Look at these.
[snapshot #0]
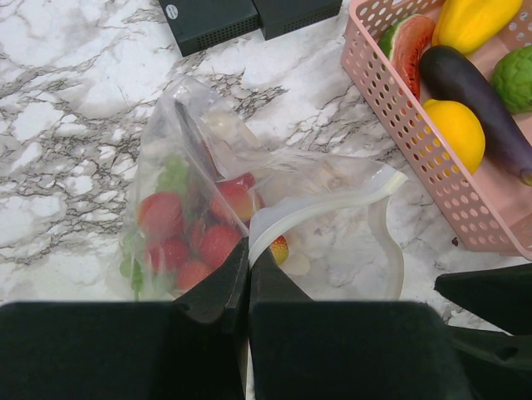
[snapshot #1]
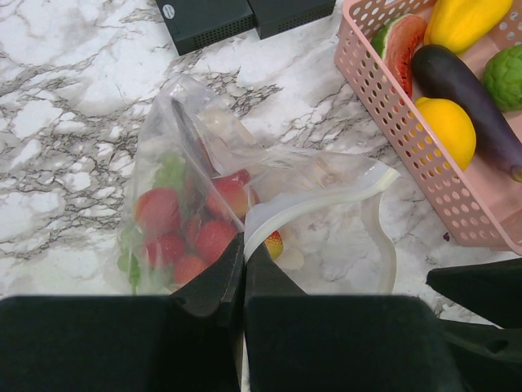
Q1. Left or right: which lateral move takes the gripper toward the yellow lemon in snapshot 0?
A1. Right.

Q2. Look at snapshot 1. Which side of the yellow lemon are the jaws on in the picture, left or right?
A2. Left.

